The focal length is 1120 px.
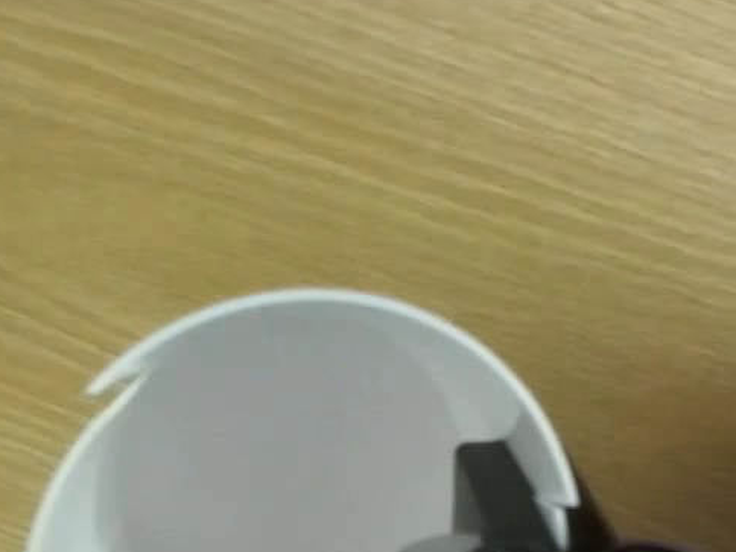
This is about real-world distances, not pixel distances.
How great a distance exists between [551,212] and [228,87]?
0.100 meters

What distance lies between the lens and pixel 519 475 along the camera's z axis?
155 mm

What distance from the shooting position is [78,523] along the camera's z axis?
0.189 m

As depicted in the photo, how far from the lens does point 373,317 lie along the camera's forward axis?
193mm

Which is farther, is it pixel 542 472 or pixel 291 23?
pixel 291 23

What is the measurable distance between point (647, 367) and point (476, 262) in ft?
0.197

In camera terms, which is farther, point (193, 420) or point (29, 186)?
point (29, 186)

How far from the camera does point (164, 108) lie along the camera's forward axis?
1.076 ft

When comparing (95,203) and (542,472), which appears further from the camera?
(95,203)

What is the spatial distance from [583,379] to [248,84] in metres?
0.131

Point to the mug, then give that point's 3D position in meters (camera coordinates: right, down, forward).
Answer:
(291, 443), at (-0.014, 0.030, 0.195)

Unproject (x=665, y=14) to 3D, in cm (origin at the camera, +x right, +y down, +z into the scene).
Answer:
(8.1, -7.1, 31.7)

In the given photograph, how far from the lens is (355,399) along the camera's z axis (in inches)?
7.65

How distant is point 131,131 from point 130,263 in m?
0.039

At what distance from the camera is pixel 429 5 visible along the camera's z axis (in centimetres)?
31.9

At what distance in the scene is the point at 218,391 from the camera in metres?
0.195

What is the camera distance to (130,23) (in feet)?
1.063

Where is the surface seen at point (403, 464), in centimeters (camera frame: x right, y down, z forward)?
(0.6, 3.3, 19.4)
